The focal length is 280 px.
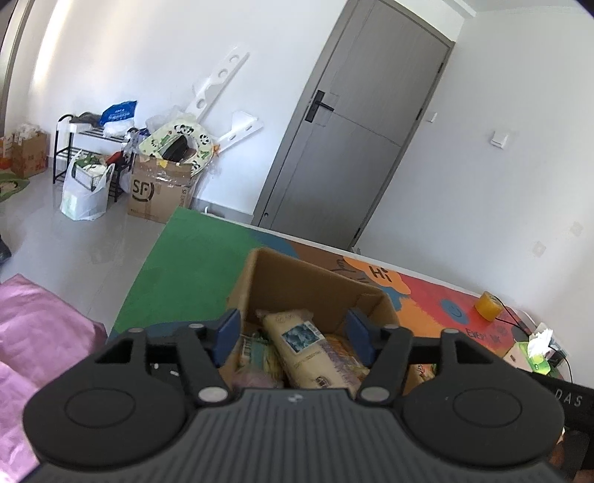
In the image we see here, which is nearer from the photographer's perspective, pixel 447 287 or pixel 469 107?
pixel 447 287

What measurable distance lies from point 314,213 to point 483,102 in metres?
1.483

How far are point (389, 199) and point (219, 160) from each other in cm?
127.6

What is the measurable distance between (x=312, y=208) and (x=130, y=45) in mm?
1862

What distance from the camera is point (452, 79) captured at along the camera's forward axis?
4.811ft

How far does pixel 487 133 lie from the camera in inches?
45.35

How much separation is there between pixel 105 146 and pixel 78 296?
3.624 ft

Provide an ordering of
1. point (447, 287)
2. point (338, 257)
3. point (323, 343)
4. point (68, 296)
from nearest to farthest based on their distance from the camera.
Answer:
point (323, 343) → point (338, 257) → point (447, 287) → point (68, 296)

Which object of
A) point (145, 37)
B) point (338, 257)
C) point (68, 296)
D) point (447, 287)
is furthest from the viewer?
point (145, 37)

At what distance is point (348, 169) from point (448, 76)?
3.619 ft

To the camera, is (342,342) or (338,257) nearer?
(342,342)

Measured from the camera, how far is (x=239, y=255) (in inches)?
16.98

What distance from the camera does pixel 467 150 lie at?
4.270 feet

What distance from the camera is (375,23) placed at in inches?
54.17

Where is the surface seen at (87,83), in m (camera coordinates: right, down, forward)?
(-1.504, -1.195, 1.300)

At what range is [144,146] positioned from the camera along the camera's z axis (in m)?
1.333

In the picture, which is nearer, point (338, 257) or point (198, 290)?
point (198, 290)

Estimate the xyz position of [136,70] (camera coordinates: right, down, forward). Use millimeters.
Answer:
(-1072, -1203, 1347)

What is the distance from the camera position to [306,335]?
0.245 meters

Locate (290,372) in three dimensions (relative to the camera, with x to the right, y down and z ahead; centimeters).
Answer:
(-0.4, 10.7, 22.2)

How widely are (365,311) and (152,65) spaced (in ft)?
6.414

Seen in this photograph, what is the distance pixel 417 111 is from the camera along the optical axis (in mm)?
1764

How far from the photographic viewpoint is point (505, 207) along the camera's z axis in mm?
1010
